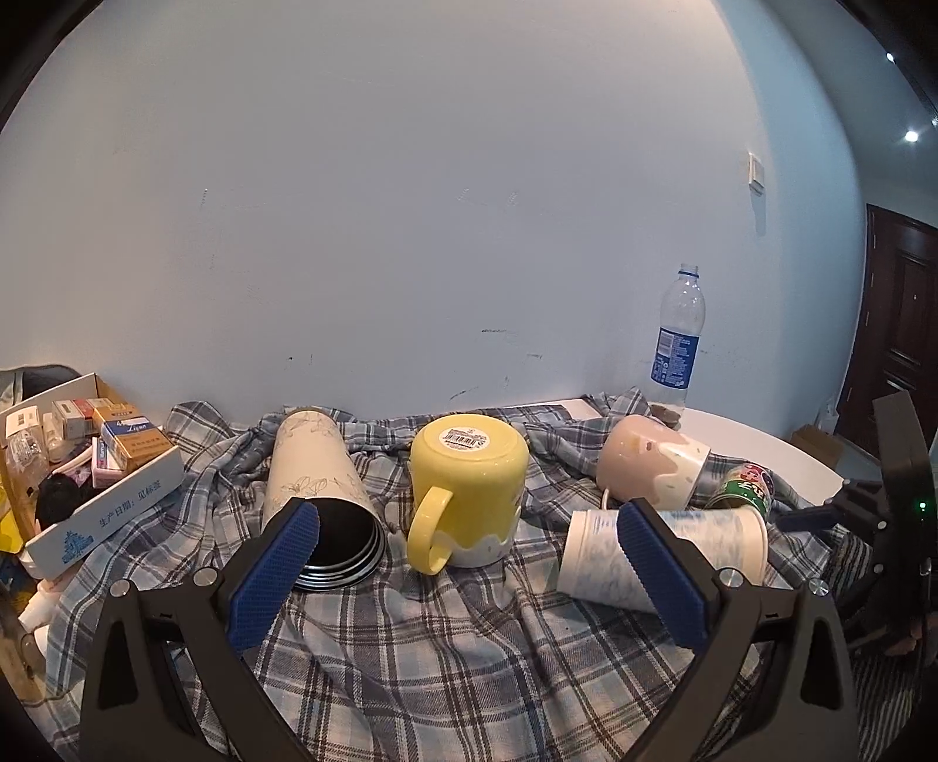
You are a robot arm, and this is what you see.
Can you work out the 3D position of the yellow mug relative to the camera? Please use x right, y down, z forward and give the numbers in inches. (0.0, 1.6, 8.7)
